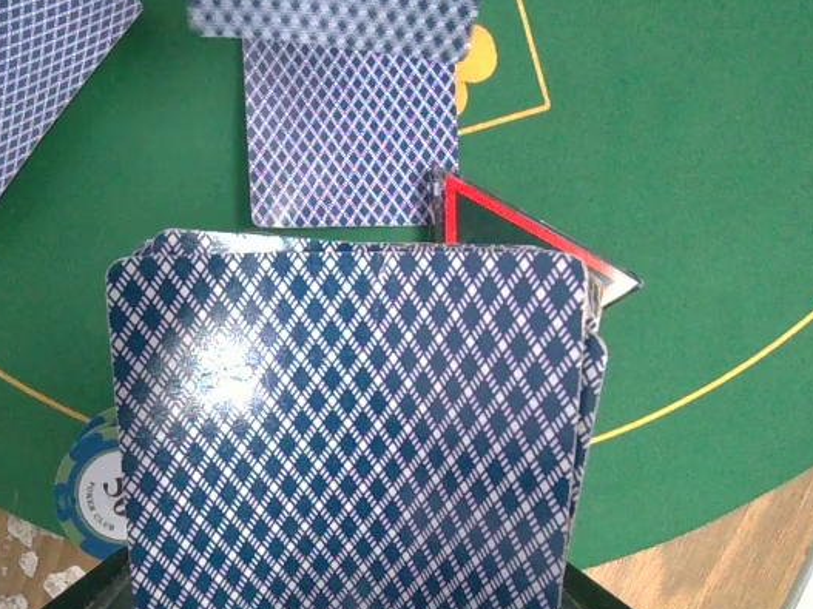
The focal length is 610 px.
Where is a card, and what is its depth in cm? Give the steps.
Location: (350, 130)
Edges: (247, 134), (457, 134)
Apparent span = 457 - 247 = 210 px
Real span ≈ 6.1 cm
Depth = focal length · real span / apparent span = 610 · 6.1 / 210 = 17.7 cm
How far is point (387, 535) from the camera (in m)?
0.071
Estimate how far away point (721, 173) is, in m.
0.177
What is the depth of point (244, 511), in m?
0.071
